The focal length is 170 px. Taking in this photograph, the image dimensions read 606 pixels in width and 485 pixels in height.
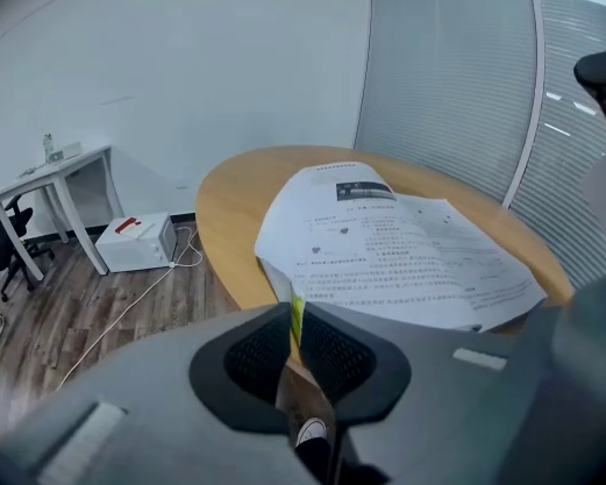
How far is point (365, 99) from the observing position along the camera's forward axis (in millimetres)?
1027

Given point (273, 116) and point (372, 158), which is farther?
point (273, 116)

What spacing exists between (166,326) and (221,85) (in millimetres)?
1590

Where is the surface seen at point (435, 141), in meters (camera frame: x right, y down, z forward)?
(0.724, -0.519, 0.725)

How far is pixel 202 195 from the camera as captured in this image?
10.36 inches

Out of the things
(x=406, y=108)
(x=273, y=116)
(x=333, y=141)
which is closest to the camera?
(x=406, y=108)

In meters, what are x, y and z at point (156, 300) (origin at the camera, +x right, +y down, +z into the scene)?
(-0.846, 0.368, 0.833)

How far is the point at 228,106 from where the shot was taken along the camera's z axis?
1006 mm

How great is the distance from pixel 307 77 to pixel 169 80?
1060 mm

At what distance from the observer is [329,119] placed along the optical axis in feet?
4.347

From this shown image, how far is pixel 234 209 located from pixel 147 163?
1469mm

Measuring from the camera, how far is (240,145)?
123.0 centimetres

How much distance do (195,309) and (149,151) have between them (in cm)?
121.6

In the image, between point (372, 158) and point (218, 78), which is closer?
point (372, 158)

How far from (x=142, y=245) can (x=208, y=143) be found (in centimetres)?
89.0

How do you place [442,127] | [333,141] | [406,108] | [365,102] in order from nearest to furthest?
[442,127] → [406,108] → [365,102] → [333,141]

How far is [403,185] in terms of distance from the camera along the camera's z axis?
411 mm

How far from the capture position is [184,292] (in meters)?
0.919

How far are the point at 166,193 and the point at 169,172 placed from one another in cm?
19.2

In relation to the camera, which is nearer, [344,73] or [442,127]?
[442,127]

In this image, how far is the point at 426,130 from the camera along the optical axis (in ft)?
2.454

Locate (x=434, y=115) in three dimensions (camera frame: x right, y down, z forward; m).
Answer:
(0.721, -0.652, 0.673)

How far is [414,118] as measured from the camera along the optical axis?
779 mm
